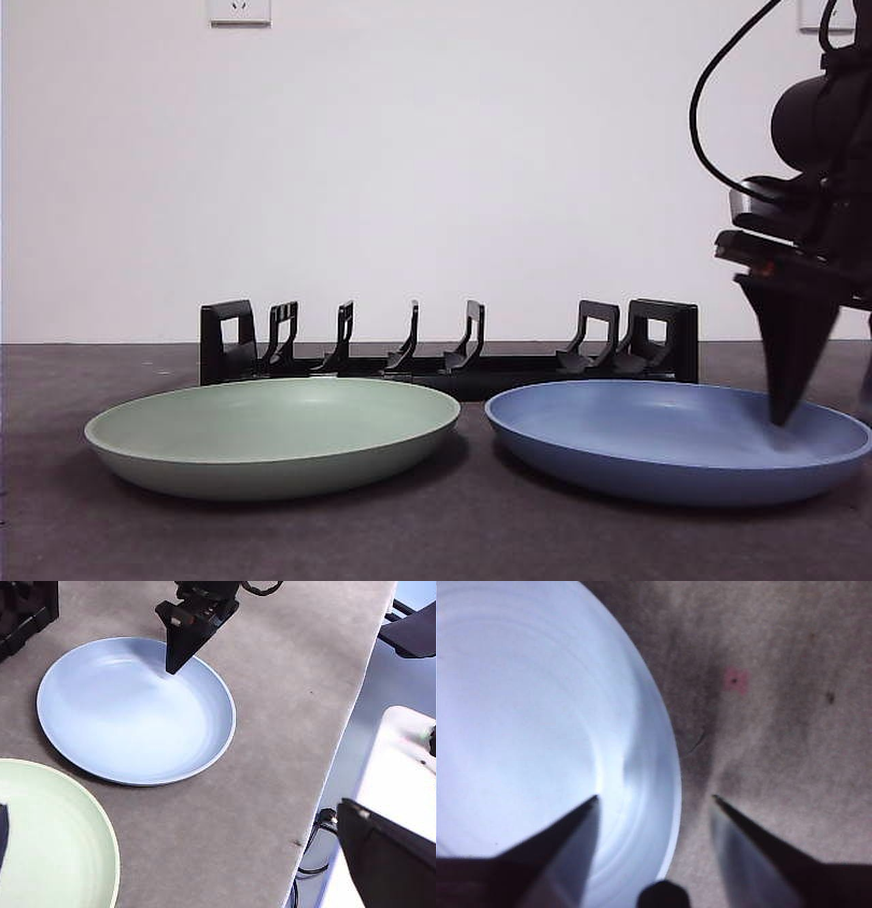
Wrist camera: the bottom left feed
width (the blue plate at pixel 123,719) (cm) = 20.2
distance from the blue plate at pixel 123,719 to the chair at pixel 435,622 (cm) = 120.0
